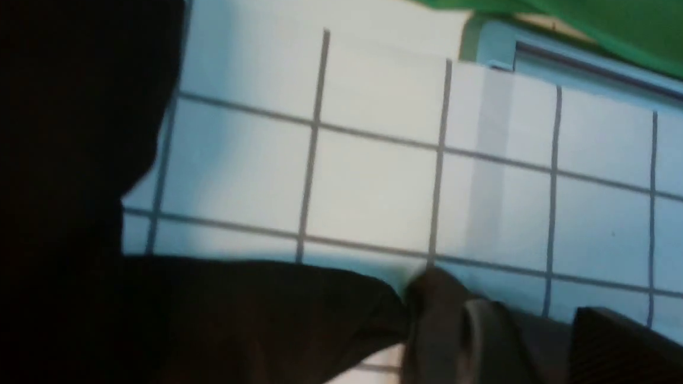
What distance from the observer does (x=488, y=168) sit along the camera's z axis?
0.198 meters

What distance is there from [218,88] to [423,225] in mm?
84

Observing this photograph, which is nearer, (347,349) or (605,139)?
(347,349)

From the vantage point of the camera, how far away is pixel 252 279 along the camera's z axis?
16.1cm

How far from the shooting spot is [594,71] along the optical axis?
0.216 meters

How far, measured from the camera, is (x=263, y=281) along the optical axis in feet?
0.530

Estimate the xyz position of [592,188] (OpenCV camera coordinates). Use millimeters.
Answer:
(98, -1, 208)

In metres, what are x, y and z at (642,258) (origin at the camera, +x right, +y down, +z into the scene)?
(0.118, 0.026, 0.209)

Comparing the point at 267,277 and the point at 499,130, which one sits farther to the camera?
the point at 499,130

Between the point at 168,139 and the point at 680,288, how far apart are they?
0.202 m

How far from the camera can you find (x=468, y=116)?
7.84 inches

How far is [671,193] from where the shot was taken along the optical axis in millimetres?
217

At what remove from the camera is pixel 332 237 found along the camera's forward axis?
17.9cm

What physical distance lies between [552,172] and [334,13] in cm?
10.1

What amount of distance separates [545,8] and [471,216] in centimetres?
8.4

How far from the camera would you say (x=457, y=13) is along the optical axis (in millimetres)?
204

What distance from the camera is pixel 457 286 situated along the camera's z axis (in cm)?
18.2

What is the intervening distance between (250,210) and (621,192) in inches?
5.72

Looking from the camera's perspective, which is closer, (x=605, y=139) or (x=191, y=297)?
(x=191, y=297)

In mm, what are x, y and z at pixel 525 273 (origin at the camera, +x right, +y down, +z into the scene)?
(68, 30, 196)

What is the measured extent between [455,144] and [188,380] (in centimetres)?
12.0
